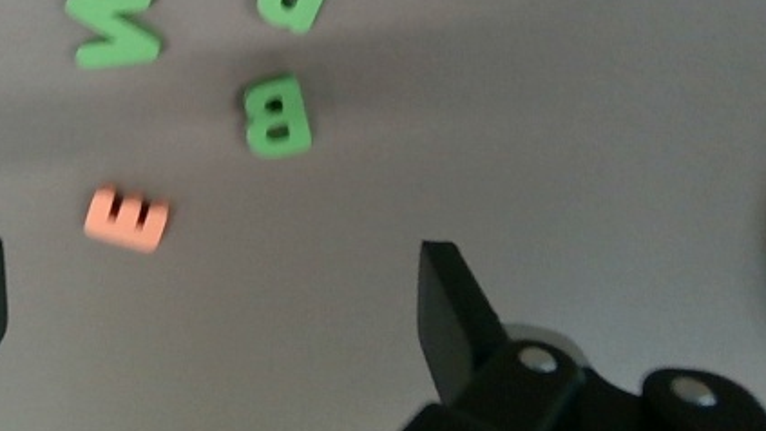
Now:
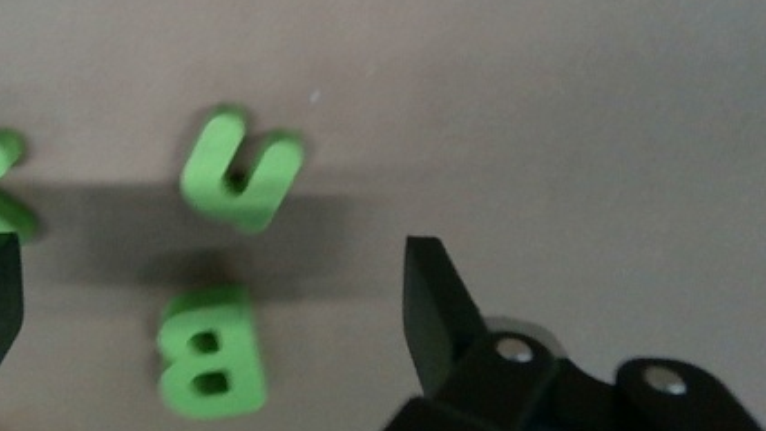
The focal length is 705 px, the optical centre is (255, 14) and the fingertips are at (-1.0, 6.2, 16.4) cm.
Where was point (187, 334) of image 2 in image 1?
[262, 100]
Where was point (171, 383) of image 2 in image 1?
[253, 134]
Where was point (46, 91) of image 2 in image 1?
out of view
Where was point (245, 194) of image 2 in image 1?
[295, 8]
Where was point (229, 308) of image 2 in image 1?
[288, 81]
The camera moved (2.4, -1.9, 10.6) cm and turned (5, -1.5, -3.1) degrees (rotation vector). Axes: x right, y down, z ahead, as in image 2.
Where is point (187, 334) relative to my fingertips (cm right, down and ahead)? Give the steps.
In image 1: (262, 100)
Lens distortion: small
Without the rotation = (262, 100) rotated by (-5, 1.5, 3.1) degrees = (274, 164)
Parallax in y = 164 − 334 = -170 px
Pixels from centre = 164 − 14 = 150 px
Depth = (focal length × move down − pixels from centre × move ahead) ÷ parallax = (705 × (-1.9) − 150 × 10.6) ÷ (-170) = (-1339.5 − 1590) ÷ (-170) = -2929.5 ÷ (-170) = 17.2 cm
Right of the camera = (x − centre x) × depth ÷ focal length = (187 − 255) × 17.2 ÷ 705 = -1.7 cm
Down from the camera = (y − centre y) × depth ÷ focal length = (334 − 14) × 17.2 ÷ 705 = 7.8 cm
From the fingertips = (right, down, depth) − fingertips = (-1.7, 7.8, 17.2) − (-1.0, 6.2, 16.4) = (-0.7, 1.6, 0.8) cm
Would closing now pinch that exact spot? maybe
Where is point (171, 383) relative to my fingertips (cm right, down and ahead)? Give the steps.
In image 1: (253, 134)
Lens distortion: small
Without the rotation = (253, 134) rotated by (-5, 1.5, 3.1) degrees = (263, 199)
Parallax in y = 199 − 383 = -184 px
Pixels from centre = 199 − 14 = 185 px
Depth = (focal length × move down − pixels from centre × move ahead) ÷ parallax = (705 × (-1.9) − 185 × 10.6) ÷ (-184) = (-1339.5 − 1961) ÷ (-184) = -3300.5 ÷ (-184) = 17.9 cm
Right of the camera = (x − centre x) × depth ÷ focal length = (171 − 255) × 17.9 ÷ 705 = -2.1 cm
Down from the camera = (y − centre y) × depth ÷ focal length = (383 − 14) × 17.9 ÷ 705 = 9.4 cm
From the fingertips = (right, down, depth) − fingertips = (-2.1, 9.4, 17.9) − (-1.0, 6.2, 16.4) = (-1.1, 3.2, 1.5) cm
Would closing now pinch that exact spot? no
